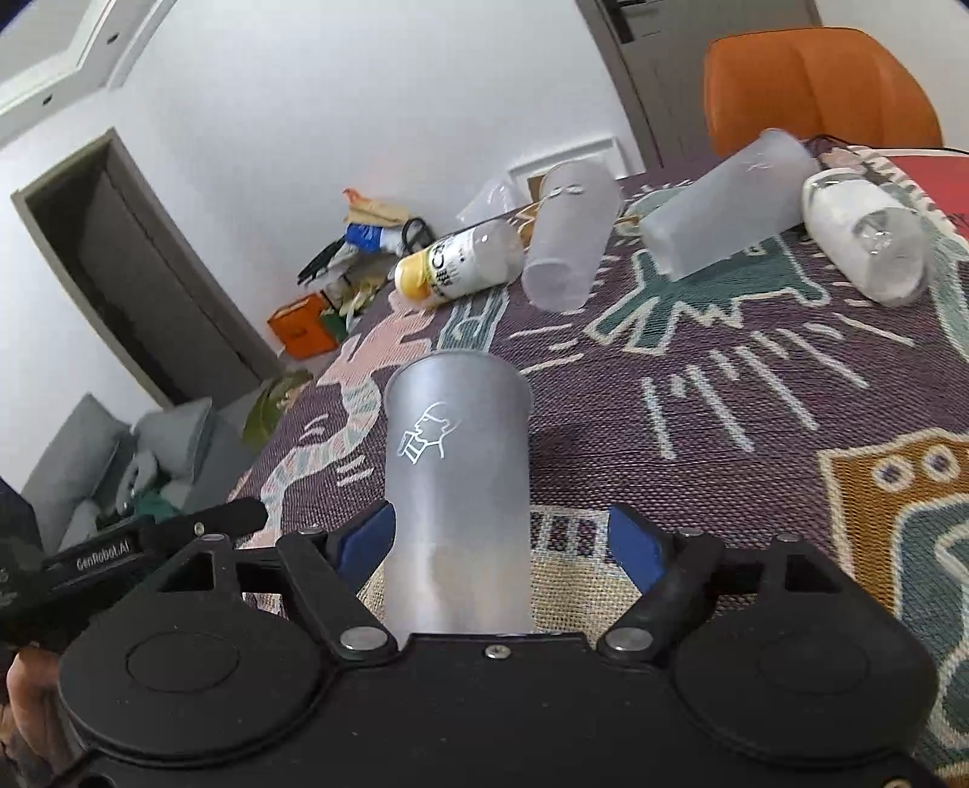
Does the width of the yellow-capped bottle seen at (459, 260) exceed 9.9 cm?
no

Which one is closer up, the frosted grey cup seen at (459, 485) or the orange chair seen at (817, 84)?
the frosted grey cup

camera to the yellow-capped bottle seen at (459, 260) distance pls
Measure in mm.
409 mm

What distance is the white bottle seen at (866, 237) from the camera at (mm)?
191 mm

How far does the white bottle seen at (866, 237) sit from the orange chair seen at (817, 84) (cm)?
64 cm

